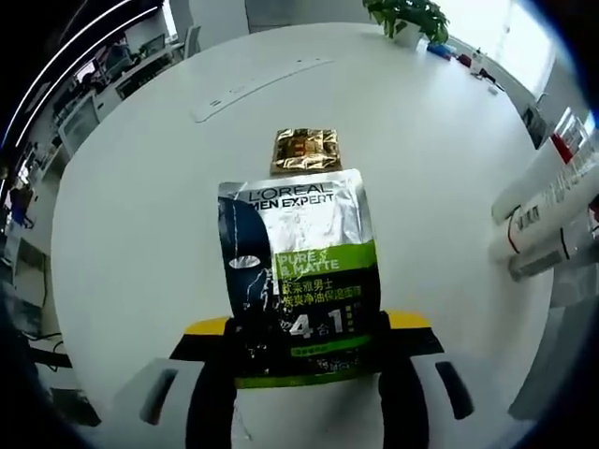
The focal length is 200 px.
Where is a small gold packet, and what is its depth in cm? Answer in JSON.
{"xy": [304, 150], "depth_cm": 18.3}
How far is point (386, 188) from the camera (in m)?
0.17
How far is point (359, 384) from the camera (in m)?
0.10
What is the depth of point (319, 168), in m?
0.17
